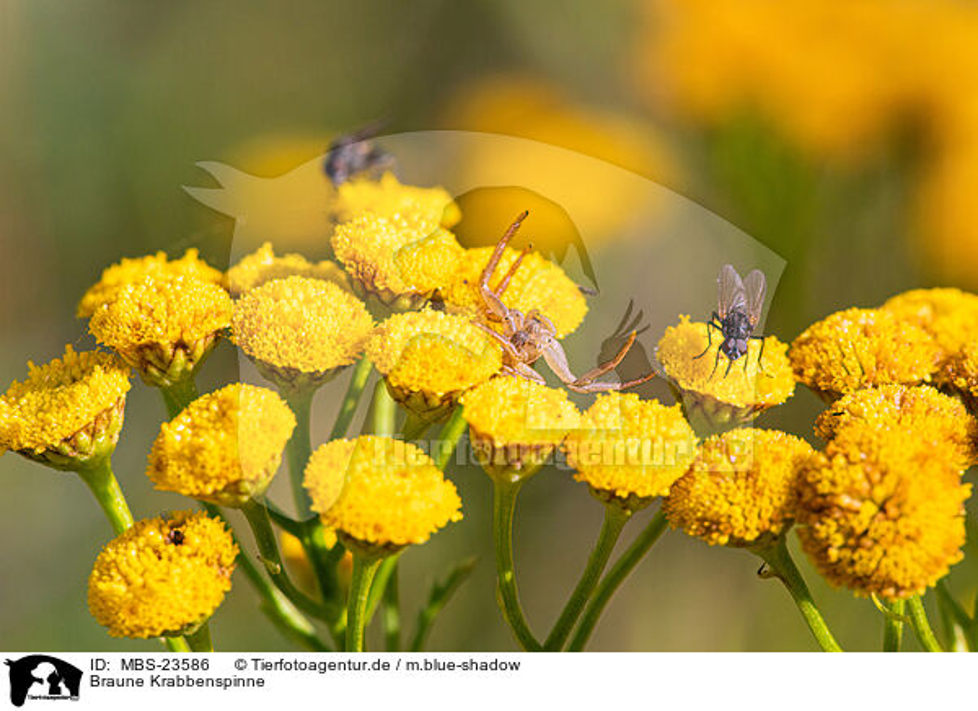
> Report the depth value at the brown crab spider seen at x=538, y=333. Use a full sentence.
The range from the camera to the brown crab spider seen at x=538, y=333 is 81 millimeters.
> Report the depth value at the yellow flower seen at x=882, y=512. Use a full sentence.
The range from the camera to the yellow flower seen at x=882, y=512 is 70 millimeters.
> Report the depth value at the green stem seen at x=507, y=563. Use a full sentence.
The range from the camera to the green stem seen at x=507, y=563 is 79 millimeters.
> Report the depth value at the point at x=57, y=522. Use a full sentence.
The range from the camera to the point at x=57, y=522 is 107 millimeters.
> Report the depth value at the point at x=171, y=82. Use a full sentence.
The range from the camera to the point at x=171, y=82 is 106 millimeters.
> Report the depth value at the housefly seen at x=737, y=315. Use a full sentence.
The range from the camera to the housefly seen at x=737, y=315 is 83 millimeters.
